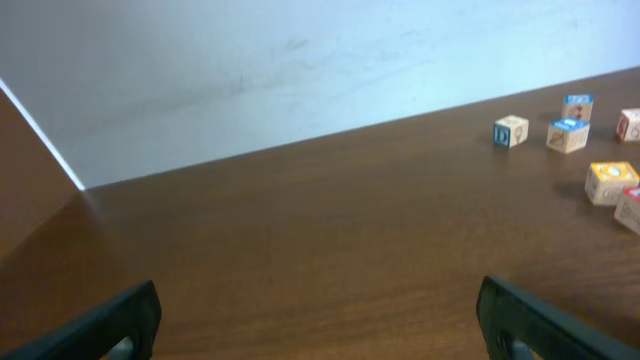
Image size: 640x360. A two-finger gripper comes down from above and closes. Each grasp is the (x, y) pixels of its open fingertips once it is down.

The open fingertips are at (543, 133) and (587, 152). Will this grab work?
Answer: Yes

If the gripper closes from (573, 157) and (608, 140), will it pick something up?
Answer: No

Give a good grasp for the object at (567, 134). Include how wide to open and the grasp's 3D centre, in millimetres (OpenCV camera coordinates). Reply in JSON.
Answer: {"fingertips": [[538, 139], [597, 142]], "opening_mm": 61, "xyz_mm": [315, -52, 412]}

